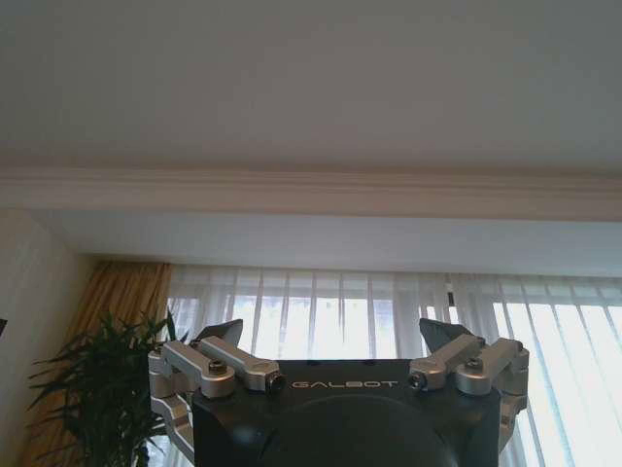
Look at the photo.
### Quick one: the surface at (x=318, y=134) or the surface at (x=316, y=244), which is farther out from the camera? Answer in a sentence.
The surface at (x=316, y=244) sits farther back.

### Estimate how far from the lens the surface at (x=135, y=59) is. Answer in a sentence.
It's roughly 1.43 m from the lens.

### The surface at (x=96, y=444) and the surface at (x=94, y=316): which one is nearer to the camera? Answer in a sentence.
The surface at (x=96, y=444) is closer to the camera.

